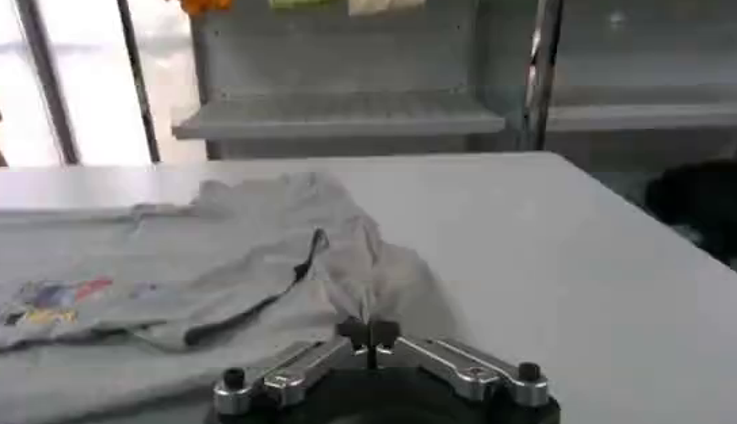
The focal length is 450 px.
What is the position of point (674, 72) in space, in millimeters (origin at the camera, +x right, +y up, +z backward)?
(1033, 470, -1559)

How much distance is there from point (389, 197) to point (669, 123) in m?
1.11

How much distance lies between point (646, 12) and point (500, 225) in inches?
55.73

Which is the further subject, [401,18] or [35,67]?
[35,67]

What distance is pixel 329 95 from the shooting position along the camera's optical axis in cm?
152.1

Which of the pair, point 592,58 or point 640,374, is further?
point 592,58

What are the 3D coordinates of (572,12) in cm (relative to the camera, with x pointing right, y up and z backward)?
(65.0, 63.3, -147.4)

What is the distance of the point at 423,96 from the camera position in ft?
4.87

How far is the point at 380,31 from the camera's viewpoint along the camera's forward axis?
1.48 meters

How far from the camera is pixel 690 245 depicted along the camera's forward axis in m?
0.43

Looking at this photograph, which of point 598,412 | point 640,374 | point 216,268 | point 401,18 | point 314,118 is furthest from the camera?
point 401,18

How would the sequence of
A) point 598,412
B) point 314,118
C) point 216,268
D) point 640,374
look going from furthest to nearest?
point 314,118
point 216,268
point 640,374
point 598,412

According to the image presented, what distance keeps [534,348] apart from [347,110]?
111.4 centimetres

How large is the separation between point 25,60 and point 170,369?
2025 millimetres

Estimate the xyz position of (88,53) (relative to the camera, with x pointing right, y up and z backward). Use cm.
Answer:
(-107.0, 60.4, -170.2)

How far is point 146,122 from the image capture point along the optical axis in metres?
1.09

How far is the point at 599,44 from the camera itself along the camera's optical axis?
1516mm

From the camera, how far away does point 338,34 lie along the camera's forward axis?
1477 mm

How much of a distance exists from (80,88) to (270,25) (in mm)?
876

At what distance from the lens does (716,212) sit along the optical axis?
126.2 centimetres

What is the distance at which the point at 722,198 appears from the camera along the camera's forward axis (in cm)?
128.6

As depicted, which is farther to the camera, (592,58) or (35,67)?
(35,67)

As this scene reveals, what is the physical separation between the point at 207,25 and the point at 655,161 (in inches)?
64.25
